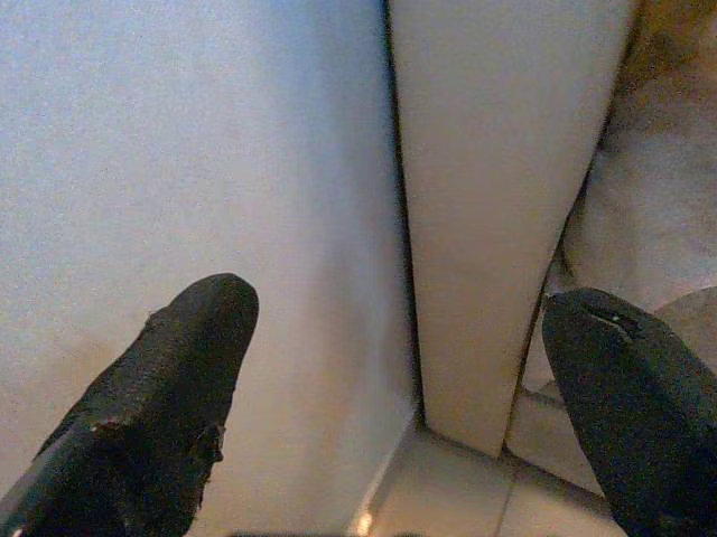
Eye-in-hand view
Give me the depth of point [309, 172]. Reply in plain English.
Roughly 30.9 centimetres from the viewpoint.

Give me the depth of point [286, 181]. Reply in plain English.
Roughly 29.0 centimetres from the viewpoint.

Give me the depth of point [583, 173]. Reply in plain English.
Roughly 38.3 centimetres from the viewpoint.

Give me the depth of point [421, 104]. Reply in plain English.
Roughly 36.4 centimetres from the viewpoint.

